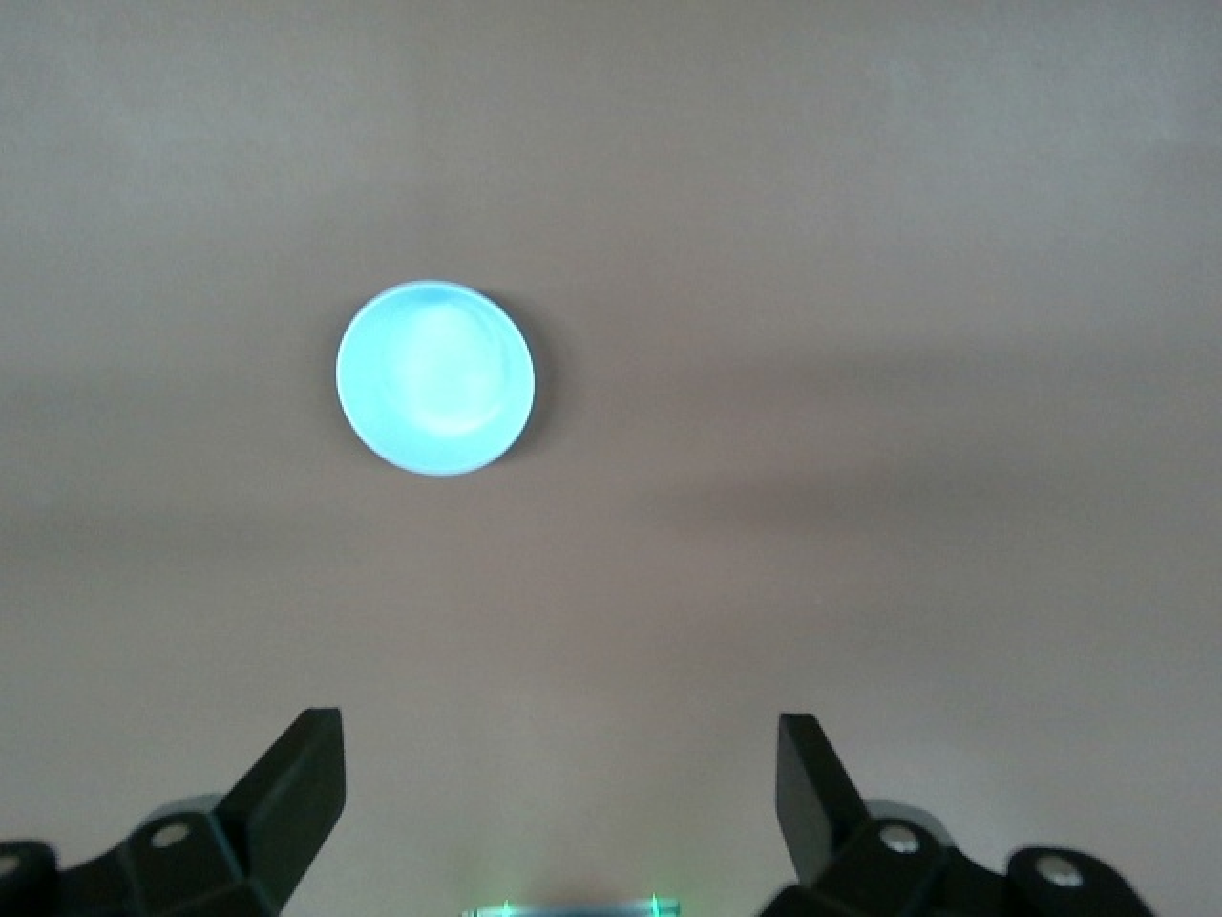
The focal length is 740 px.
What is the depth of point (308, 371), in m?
0.491
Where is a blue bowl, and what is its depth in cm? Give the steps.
Location: (434, 371)
Edges: (337, 378), (533, 378)
Size in the image = 533 - 337 = 196 px
True size ≈ 12.1 cm
Distance = focal length × true size / size in the image = 740 × 12.1 / 196 = 45.7 cm
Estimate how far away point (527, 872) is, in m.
0.634
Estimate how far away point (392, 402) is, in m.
0.490
